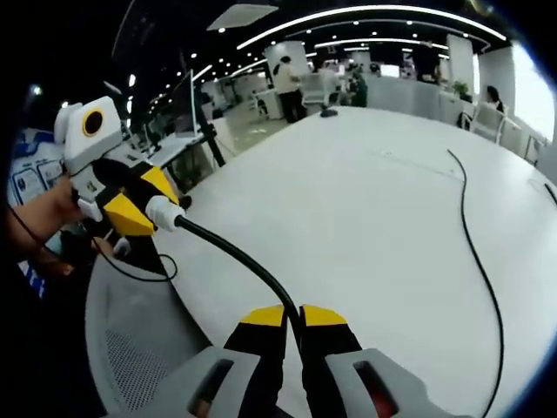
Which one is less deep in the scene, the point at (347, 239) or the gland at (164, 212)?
gland at (164, 212)
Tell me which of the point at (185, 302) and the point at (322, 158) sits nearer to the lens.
point at (185, 302)
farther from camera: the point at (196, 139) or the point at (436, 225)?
point at (196, 139)
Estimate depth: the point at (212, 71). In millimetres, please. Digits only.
3971
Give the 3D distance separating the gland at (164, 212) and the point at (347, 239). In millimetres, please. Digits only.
263
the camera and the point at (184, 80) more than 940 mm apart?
no
